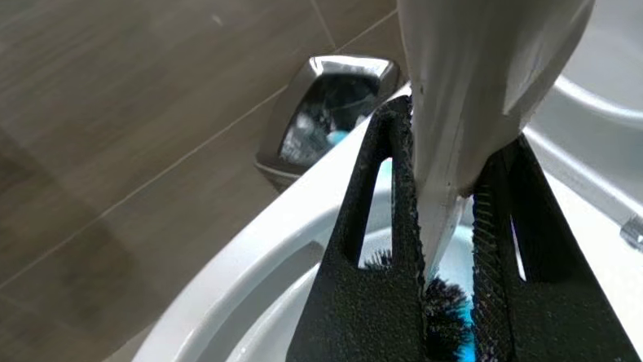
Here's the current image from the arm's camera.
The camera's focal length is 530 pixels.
the surface at x=321, y=90 distance from viewpoint: 79.5 centimeters.
the surface at x=622, y=14 z-depth: 28.9 centimeters.
farther one between the surface at x=307, y=251 and the surface at x=79, y=33: The surface at x=79, y=33.
camera depth of the surface at x=385, y=21: 83.3 centimeters.
